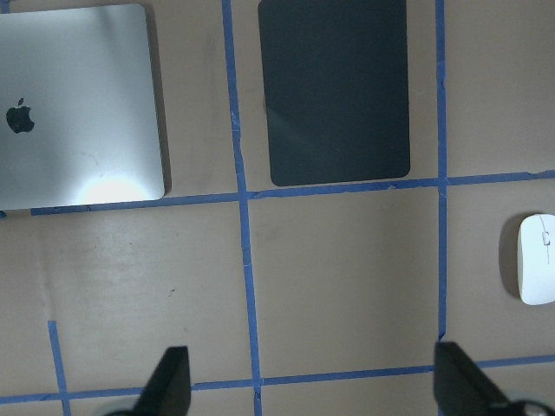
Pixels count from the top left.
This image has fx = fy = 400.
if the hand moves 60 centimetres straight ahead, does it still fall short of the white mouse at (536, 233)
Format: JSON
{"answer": false}
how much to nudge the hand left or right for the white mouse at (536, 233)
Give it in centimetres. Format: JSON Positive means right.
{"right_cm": 28.5}
